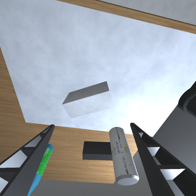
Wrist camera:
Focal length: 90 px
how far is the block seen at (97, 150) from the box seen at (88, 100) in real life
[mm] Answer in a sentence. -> The real-world distance between the box seen at (88, 100) and the block seen at (97, 150) is approximately 224 millimetres.
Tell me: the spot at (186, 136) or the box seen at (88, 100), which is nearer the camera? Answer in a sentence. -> When the spot at (186, 136) and the box seen at (88, 100) are compared by distance to the camera, the closer is the box seen at (88, 100).
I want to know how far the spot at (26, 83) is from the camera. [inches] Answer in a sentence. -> From where the picture was taken, the spot at (26, 83) is about 8.5 inches away.
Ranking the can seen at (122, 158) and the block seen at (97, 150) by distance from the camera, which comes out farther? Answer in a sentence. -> From the camera's viewpoint, the farther of the can seen at (122, 158) and the block seen at (97, 150) is the block.
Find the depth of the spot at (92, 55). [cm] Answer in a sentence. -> The spot at (92, 55) has a depth from the camera of 18.5 centimetres.
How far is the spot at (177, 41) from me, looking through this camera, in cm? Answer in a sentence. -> The range from the camera to the spot at (177, 41) is 17.3 centimetres.
